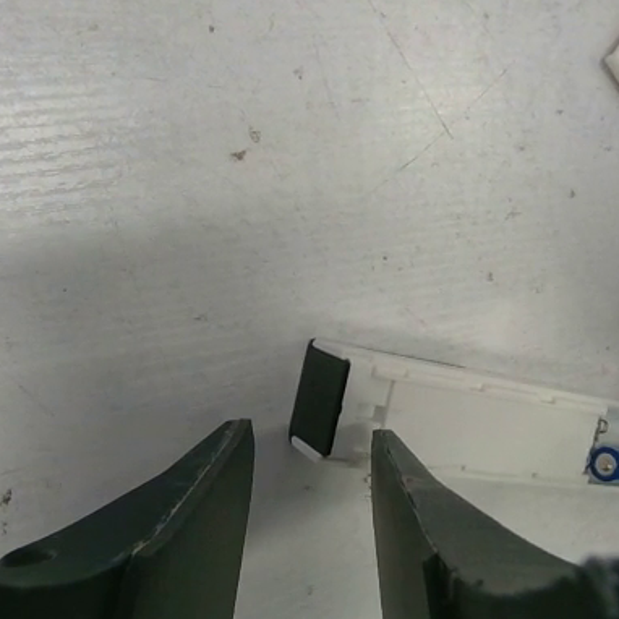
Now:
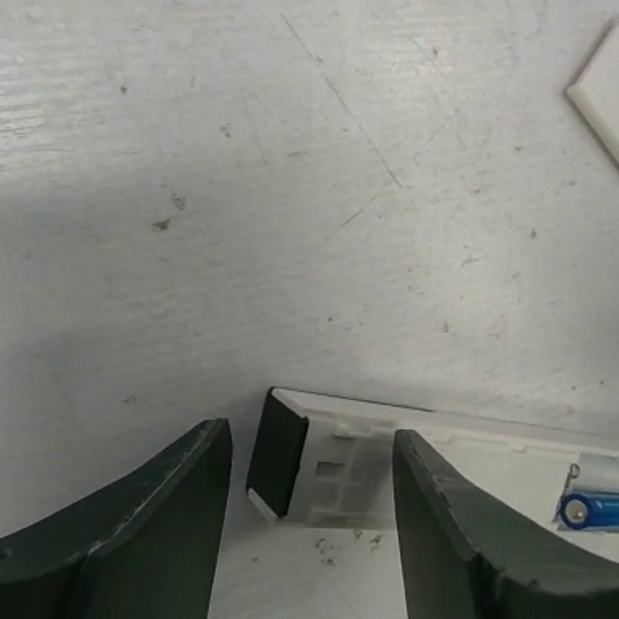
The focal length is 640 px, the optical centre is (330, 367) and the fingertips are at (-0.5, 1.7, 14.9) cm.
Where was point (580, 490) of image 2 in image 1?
[610, 444]
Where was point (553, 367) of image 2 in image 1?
[589, 324]
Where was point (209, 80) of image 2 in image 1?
[286, 26]
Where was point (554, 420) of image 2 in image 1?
[588, 374]
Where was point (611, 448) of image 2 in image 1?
out of view
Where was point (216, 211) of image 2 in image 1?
[286, 146]
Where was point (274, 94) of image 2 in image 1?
[342, 44]
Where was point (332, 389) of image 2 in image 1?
[381, 329]
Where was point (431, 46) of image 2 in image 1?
[483, 10]
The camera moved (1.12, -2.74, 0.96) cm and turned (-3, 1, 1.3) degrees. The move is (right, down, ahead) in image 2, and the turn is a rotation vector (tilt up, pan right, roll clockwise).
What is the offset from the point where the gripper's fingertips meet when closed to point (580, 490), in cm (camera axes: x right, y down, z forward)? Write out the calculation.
Same point in image 1: (610, 444)
Lens distortion: small
Corrected for the turn = (610, 444) rotated by (3, -1, -1.3) degrees = (597, 404)
Disparity in y = 404 - 490 = -86 px
Pixels from centre = 404 - 367 = 37 px
Depth = (focal length * move down - pixels from centre * move ahead) / disparity = (640 * (-2.74) - 37 * 0.96) / (-86) = (-1753.6 - 35.52) / (-86) = -1789.12 / (-86) = 20.8 cm
Right of the camera = (x - centre x) * depth / focal length = (580 - 330) * 20.8 / 640 = 8.1 cm
Down from the camera = (y - centre y) * depth / focal length = (490 - 367) * 20.8 / 640 = 4.0 cm
Offset = (right, down, depth) - fingertips = (8.1, 4.0, 20.8) - (-0.5, 1.7, 14.9) = (8.6, 2.3, 5.9) cm
If I closed now, would that point be between the fingertips? no
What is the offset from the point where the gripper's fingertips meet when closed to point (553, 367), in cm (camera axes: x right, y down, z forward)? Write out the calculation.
Same point in image 1: (589, 324)
Lens distortion: small
Corrected for the turn = (589, 324) rotated by (3, -1, -1.3) degrees = (576, 285)
Disparity in y = 285 - 367 = -82 px
Pixels from centre = 285 - 367 = -82 px
Depth = (focal length * move down - pixels from centre * move ahead) / disparity = (640 * (-2.74) - (-82) * 0.96) / (-82) = (-1753.6 - (-78.72)) / (-82) = -1674.88 / (-82) = 20.4 cm
Right of the camera = (x - centre x) * depth / focal length = (553 - 330) * 20.4 / 640 = 7.1 cm
Down from the camera = (y - centre y) * depth / focal length = (367 - 367) * 20.4 / 640 = 0.0 cm
Offset = (right, down, depth) - fingertips = (7.1, 0.0, 20.4) - (-0.5, 1.7, 14.9) = (7.6, -1.7, 5.5) cm
If I closed now, would that point be between the fingertips? no
